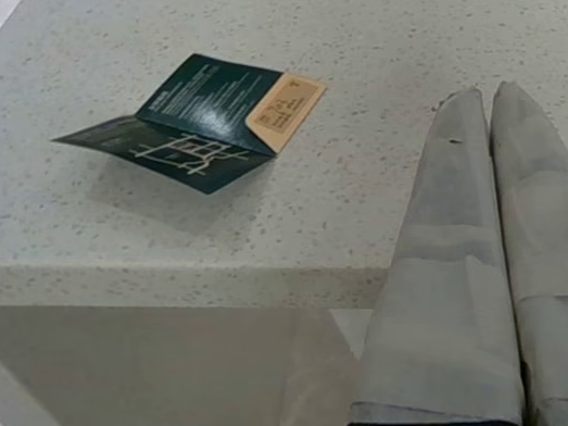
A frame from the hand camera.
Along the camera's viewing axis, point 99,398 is 58 centimetres out.
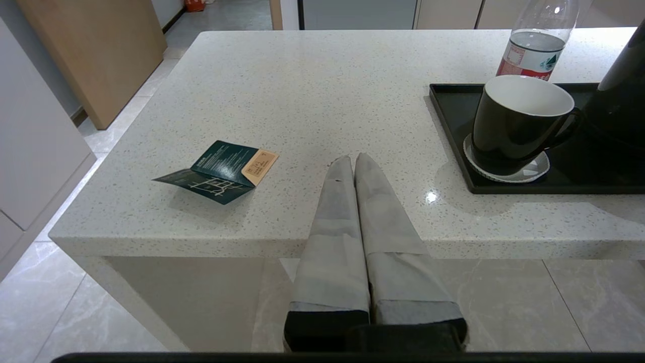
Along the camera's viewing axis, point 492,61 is 65 centimetres out.
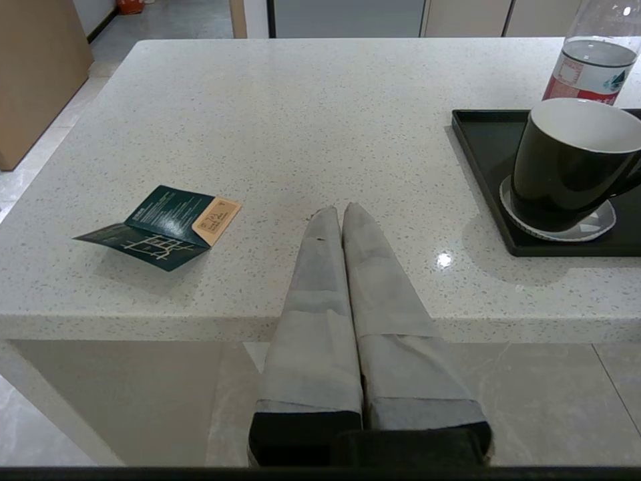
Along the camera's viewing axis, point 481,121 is 57 centimetres out.
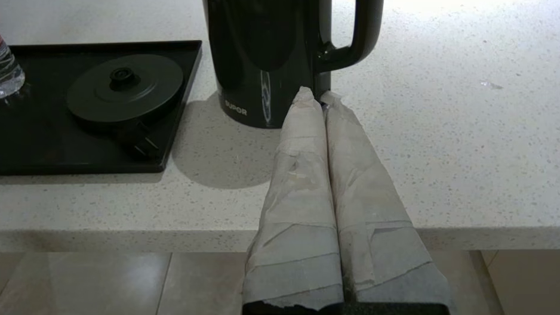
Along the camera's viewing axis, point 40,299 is 122 centimetres out.
